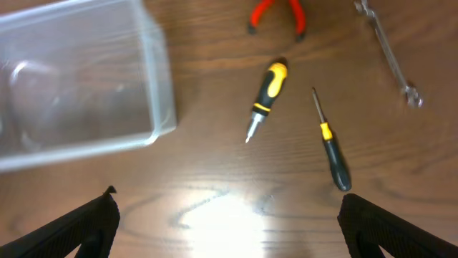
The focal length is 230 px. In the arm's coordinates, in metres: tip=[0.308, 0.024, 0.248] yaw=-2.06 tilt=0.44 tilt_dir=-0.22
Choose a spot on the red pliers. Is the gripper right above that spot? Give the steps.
Red pliers: pixel (256, 11)
Going straight down, the gripper lands at: (249, 150)
Offset right in the picture: about 0.010 m
Offset up in the picture: about 0.199 m
Picture right, in the arm's axes = (cos(yaw), sin(yaw)) = (cos(-2.06), sin(-2.06)) = (-0.470, -0.883)
Picture up, in the arm's axes = (-sin(yaw), cos(yaw)) = (0.883, -0.470)
Move = offset right * picture right + offset up * picture up = 0.010 * (-0.470, -0.883) + 0.199 * (0.883, -0.470) = (0.171, -0.102) m
New position = tip + move = (0.308, 0.024) + (0.171, -0.102) = (0.479, -0.078) m
Length of the move = sqrt(0.171^2 + (-0.102)^2) = 0.199 m
Lined up (within 0.02 m)? 0.199 >= 0.02, so no
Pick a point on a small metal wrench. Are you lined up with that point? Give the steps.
Small metal wrench: pixel (408, 89)
Going straight down, the gripper lands at: (249, 150)
Offset right in the picture: about 0.218 m
Offset up in the picture: about 0.088 m
Picture right, in the arm's axes = (cos(yaw), sin(yaw)) = (cos(-2.06), sin(-2.06)) = (-0.470, -0.883)
Picture up, in the arm's axes = (-sin(yaw), cos(yaw)) = (0.883, -0.470)
Move = offset right * picture right + offset up * picture up = 0.218 * (-0.470, -0.883) + 0.088 * (0.883, -0.470) = (-0.025, -0.234) m
New position = tip + move = (0.308, 0.024) + (-0.025, -0.234) = (0.283, -0.210) m
Length of the move = sqrt((-0.025)^2 + (-0.234)^2) = 0.235 m
Lined up (within 0.02 m)? 0.235 >= 0.02, so no
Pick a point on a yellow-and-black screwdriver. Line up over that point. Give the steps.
Yellow-and-black screwdriver: pixel (277, 72)
Going straight down, the gripper lands at: (249, 150)
Offset right in the picture: about 0.038 m
Offset up in the picture: about 0.110 m
Picture right, in the arm's axes = (cos(yaw), sin(yaw)) = (cos(-2.06), sin(-2.06)) = (-0.470, -0.883)
Picture up, in the arm's axes = (-sin(yaw), cos(yaw)) = (0.883, -0.470)
Move = offset right * picture right + offset up * picture up = 0.038 * (-0.470, -0.883) + 0.110 * (0.883, -0.470) = (0.079, -0.085) m
New position = tip + move = (0.308, 0.024) + (0.079, -0.085) = (0.387, -0.061) m
Length of the move = sqrt(0.079^2 + (-0.085)^2) = 0.116 m
Lined up to begin with (within 0.02 m)? 0.116 >= 0.02, so no
